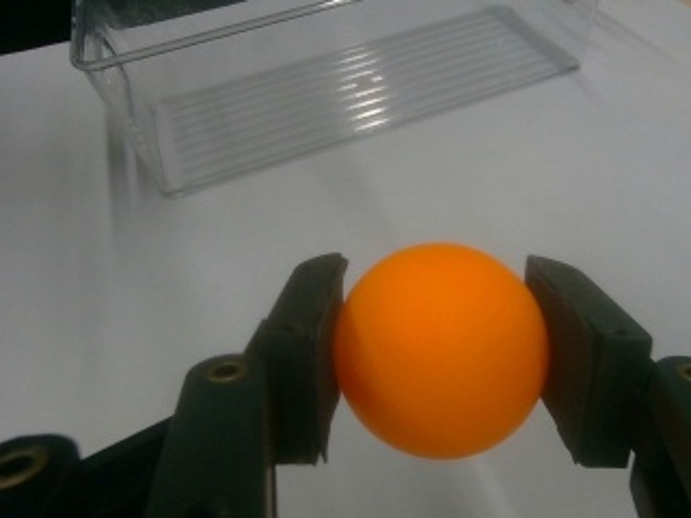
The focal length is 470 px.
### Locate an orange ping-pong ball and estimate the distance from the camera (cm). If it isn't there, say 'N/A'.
(441,333), 7.4 centimetres

